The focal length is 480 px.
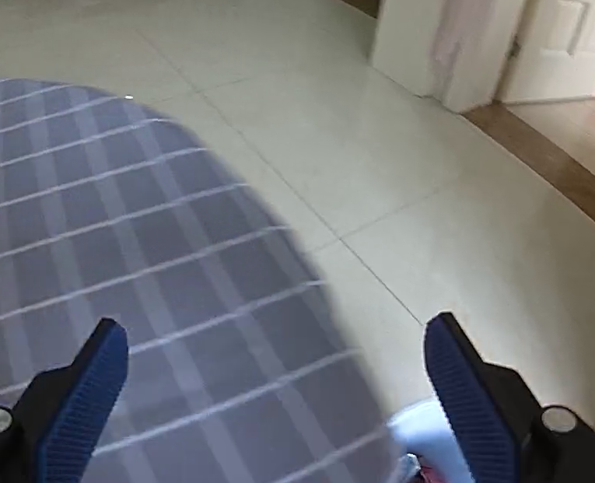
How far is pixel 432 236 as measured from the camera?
124.2 centimetres

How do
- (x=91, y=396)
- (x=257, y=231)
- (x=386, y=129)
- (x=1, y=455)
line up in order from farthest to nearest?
1. (x=386, y=129)
2. (x=257, y=231)
3. (x=91, y=396)
4. (x=1, y=455)

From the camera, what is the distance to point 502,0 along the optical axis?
54.14 inches

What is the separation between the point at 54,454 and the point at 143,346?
10.7 centimetres

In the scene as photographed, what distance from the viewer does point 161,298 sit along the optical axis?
19.4 cm

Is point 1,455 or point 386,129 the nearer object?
point 1,455

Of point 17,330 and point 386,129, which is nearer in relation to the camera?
point 17,330

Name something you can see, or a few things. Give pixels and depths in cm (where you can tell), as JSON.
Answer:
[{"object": "light blue bin", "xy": [399, 434]}, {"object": "purple-grey checked cloth", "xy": [84, 224], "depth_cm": 22.0}]

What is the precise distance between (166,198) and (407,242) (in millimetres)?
1037

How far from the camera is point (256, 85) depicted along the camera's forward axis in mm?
1637

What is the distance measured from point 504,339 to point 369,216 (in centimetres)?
47.6

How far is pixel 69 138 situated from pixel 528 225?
1.348 metres

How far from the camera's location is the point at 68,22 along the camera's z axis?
1.894m

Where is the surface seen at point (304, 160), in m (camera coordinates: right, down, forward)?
(0.021, -0.235, 1.387)

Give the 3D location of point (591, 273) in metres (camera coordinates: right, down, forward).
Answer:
(0.863, 0.110, 1.222)

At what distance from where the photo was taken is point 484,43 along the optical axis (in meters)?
1.494

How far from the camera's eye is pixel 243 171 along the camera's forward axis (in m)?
1.323

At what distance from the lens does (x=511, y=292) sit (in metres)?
1.144
